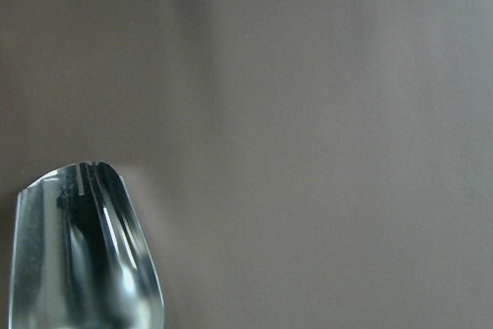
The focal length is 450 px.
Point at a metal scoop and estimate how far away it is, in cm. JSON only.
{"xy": [84, 279], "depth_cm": 29.1}
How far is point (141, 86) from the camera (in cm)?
31.8
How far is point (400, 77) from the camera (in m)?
0.325
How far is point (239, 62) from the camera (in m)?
0.321
